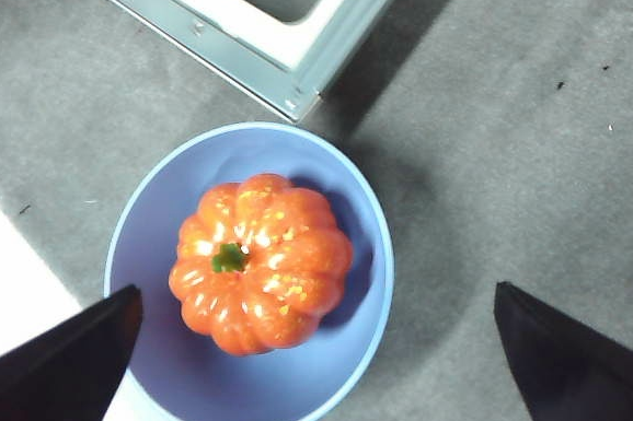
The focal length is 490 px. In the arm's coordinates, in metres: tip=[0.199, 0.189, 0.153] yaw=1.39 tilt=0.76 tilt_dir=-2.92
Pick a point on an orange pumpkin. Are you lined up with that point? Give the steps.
Orange pumpkin: at (261, 267)
Going straight down, the gripper lands at: (385, 315)
Offset right in the image ≈ -0.050 m
Offset up in the image ≈ 0.019 m
Image right, in the arm's axes = (cos(yaw), sin(yaw)) = (cos(1.39), sin(1.39)) = (0.180, 0.984)
Image up, in the arm's axes = (-sin(yaw), cos(yaw)) = (-0.984, 0.180)
Move = offset right × image right + offset up × image up = -0.050 × (0.180, 0.984) + 0.019 × (-0.984, 0.180) = (-0.028, -0.046) m
Goal = tip + move = (0.199, 0.189) + (-0.028, -0.046) = (0.171, 0.143) m
Length of the move = √((-0.028)² + (-0.046)²) = 0.054 m
Lined up (within 0.02 m)? 0.054 ≥ 0.02, so no
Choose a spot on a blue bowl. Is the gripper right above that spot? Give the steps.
Blue bowl: at (227, 398)
Going straight down, the gripper lands at: (385, 315)
Offset right in the image ≈ -0.079 m
Offset up in the image ≈ -0.035 m
Image right, in the arm's axes = (cos(yaw), sin(yaw)) = (cos(1.39), sin(1.39)) = (0.180, 0.984)
Image up, in the arm's axes = (-sin(yaw), cos(yaw)) = (-0.984, 0.180)
Move = offset right × image right + offset up × image up = -0.079 × (0.180, 0.984) + (-0.035) × (-0.984, 0.180) = (0.020, -0.084) m
Goal = tip + move = (0.199, 0.189) + (0.020, -0.084) = (0.219, 0.105) m
Length of the move = √(0.020² + (-0.084)²) = 0.086 m
Lined up (within 0.02 m)? 0.086 ≥ 0.02, so no
